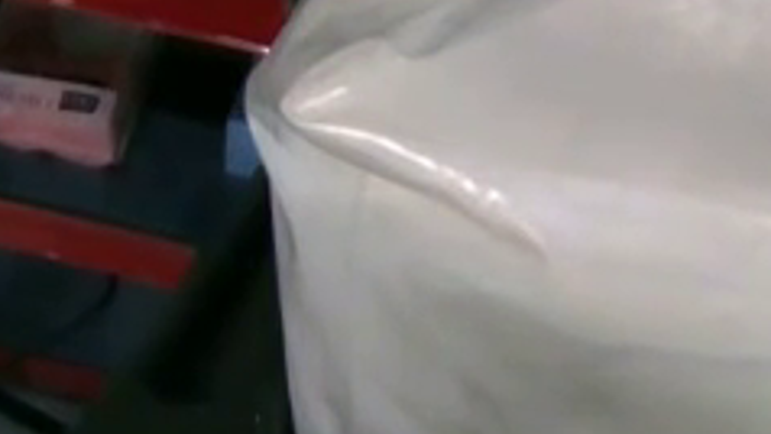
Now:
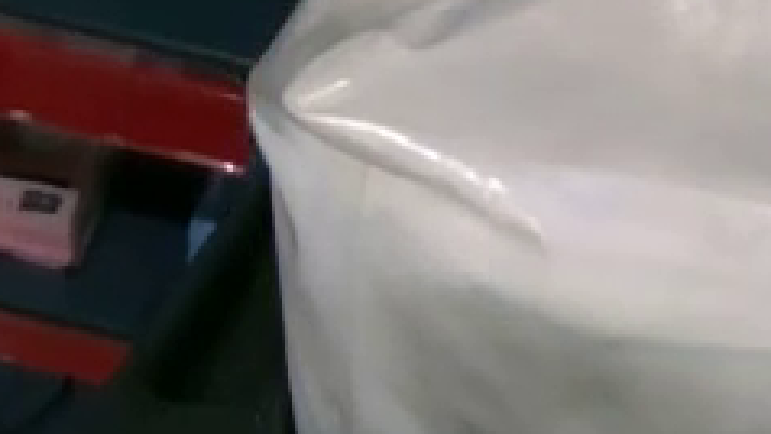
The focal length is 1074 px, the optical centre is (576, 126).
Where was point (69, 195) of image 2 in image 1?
[107, 96]
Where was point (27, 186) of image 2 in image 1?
[66, 86]
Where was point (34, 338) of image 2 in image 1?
[78, 236]
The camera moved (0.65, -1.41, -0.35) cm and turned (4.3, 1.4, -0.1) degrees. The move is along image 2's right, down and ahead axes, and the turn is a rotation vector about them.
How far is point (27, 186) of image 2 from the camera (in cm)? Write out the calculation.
Same point in image 1: (66, 86)
Lens distortion: small
Without the rotation = (66, 86) rotated by (-4.3, -1.4, 0.1) degrees = (33, 166)
Parallax in y = 166 - 186 = -20 px
Pixels from centre = 166 - 126 = 40 px
Depth = (focal length * move down - pixels from centre * move ahead) / parallax = (1074 * (-1.41) - 40 * (-0.35)) / (-20) = (-1514.34 - (-14)) / (-20) = -1500.34 / (-20) = 75.0 cm
